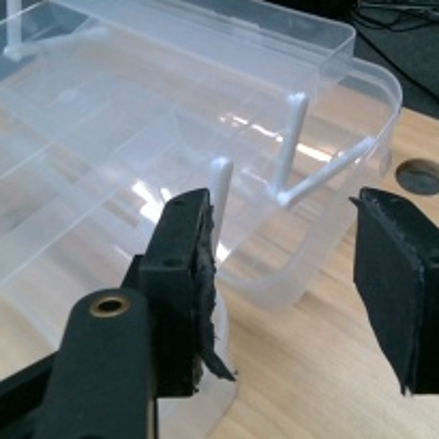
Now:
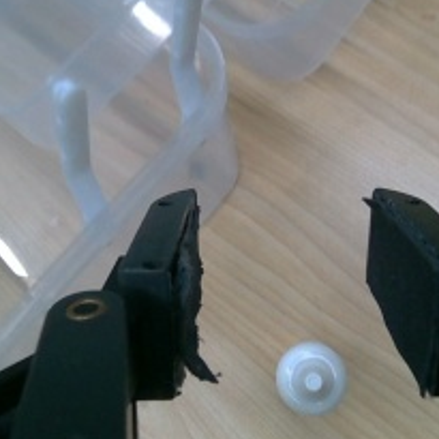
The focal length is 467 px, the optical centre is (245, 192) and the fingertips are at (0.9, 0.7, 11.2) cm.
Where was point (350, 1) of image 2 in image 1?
[326, 242]
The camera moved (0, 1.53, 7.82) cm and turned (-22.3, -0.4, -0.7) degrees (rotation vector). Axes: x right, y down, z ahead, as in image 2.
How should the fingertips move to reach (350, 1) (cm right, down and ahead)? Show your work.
In image 1: (326, 242)
Lens distortion: small
Corrected for the turn = (326, 242) rotated by (22.3, 0.4, 0.7) degrees = (333, 57)
Disparity in y = 57 - 1 = 56 px
Pixels from centre = 57 - 192 = -135 px
Depth = (focal length * move down - pixels from centre * move ahead) / disparity = (467 * 1.53 - (-135) * 7.82) / 56 = (714.51 - (-1055.7)) / 56 = 1770.21 / 56 = 31.6 cm
Right of the camera = (x - centre x) * depth / focal length = (350 - 245) * 31.6 / 467 = 7.1 cm
Down from the camera = (y - centre y) * depth / focal length = (1 - 192) * 31.6 / 467 = -12.9 cm
From the fingertips = (right, down, depth) - fingertips = (7.1, -12.9, 31.6) - (0.9, 0.7, 11.2) = (6.2, -13.6, 20.4) cm
Between the fingers? no
